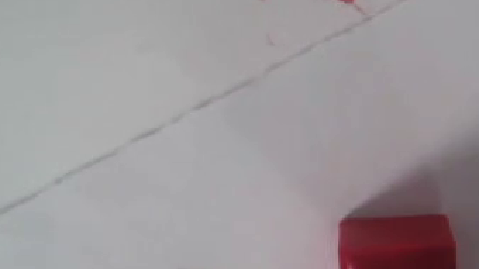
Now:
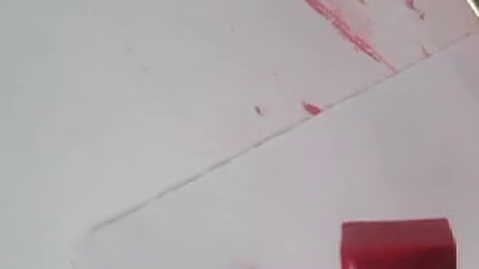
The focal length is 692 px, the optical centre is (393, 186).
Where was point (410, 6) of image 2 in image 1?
out of view
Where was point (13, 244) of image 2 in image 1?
out of view
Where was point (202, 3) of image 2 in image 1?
out of view
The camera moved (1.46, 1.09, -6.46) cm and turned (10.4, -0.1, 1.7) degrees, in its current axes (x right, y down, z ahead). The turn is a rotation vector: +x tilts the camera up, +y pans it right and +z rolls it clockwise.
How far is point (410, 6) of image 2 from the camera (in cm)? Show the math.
Same point in image 1: out of view, so can't triangulate
Depth ≈ 19.3 cm
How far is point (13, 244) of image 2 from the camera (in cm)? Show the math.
Same point in image 1: out of view, so can't triangulate
Depth ≈ 19.7 cm
